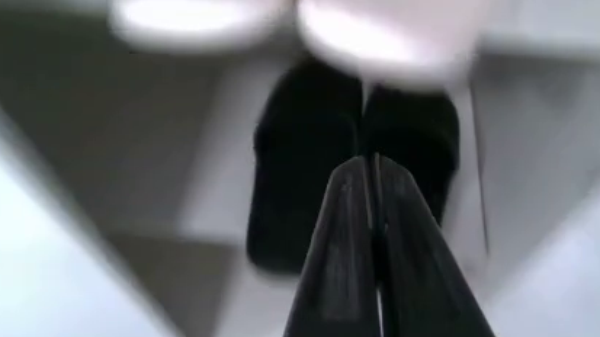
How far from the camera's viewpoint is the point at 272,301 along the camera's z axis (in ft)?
2.051

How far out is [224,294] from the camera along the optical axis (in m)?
0.636

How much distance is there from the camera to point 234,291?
0.637 m

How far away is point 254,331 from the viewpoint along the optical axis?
60.7 centimetres

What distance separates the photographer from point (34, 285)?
15.10 inches

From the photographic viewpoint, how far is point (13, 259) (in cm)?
34.7

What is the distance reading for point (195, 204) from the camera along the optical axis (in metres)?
0.442
